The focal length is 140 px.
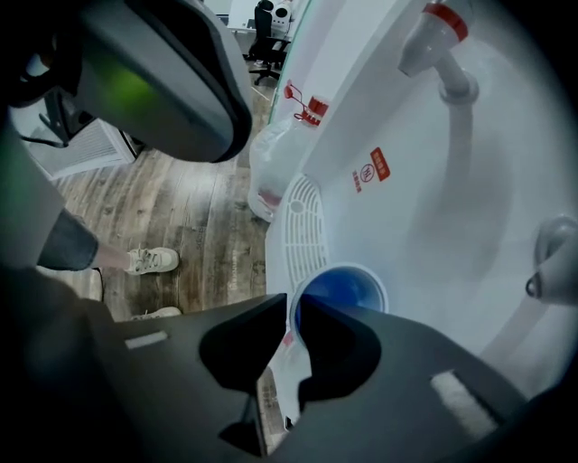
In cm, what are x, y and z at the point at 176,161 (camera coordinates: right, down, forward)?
(-64.7, -39.0, 59.8)

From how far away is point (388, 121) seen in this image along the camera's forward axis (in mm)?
87

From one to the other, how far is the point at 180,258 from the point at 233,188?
40.9 centimetres

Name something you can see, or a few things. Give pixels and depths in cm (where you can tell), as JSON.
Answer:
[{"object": "water dispenser", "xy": [424, 190]}, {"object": "slotted drip grille", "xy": [303, 227], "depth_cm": 18.5}, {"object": "blue cup", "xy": [348, 288], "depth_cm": 12.1}]

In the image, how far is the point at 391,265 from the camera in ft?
0.298

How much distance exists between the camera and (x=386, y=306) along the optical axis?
89mm

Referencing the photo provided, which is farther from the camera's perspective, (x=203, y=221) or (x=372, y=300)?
(x=203, y=221)

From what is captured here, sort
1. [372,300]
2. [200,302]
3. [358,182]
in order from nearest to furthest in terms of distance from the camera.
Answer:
1. [372,300]
2. [358,182]
3. [200,302]

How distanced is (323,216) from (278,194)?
23.2 centimetres

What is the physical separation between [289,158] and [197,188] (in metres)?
0.547

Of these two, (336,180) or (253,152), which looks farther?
(253,152)

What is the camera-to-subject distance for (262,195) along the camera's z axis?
43.7 centimetres

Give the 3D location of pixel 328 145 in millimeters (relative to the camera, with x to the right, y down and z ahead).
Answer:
(49, -107, 153)

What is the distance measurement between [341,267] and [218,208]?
0.626m

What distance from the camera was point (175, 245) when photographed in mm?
480

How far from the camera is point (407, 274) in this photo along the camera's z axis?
77 mm

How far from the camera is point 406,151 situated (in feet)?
0.252

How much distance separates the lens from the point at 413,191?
7.6 centimetres
